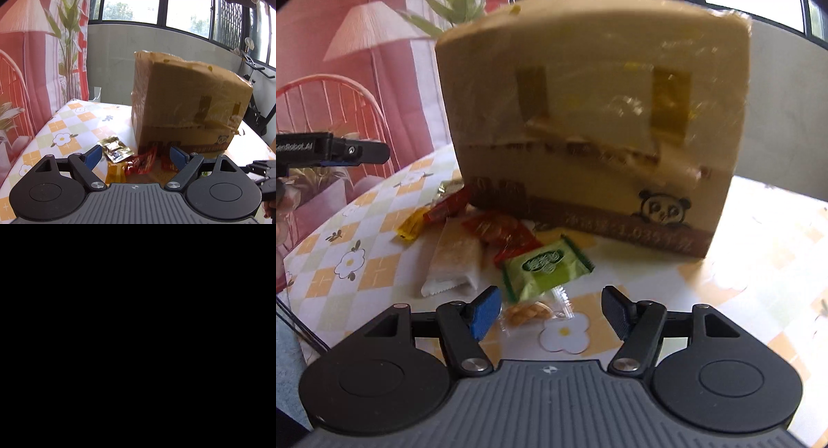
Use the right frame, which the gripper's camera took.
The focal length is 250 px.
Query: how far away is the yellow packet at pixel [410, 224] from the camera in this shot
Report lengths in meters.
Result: 0.30
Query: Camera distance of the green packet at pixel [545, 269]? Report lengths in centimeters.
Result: 22
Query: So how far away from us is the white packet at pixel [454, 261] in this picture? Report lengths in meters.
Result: 0.23
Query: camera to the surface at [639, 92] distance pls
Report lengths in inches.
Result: 6
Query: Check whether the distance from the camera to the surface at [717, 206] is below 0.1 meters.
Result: no
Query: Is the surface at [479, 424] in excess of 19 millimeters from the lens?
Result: yes
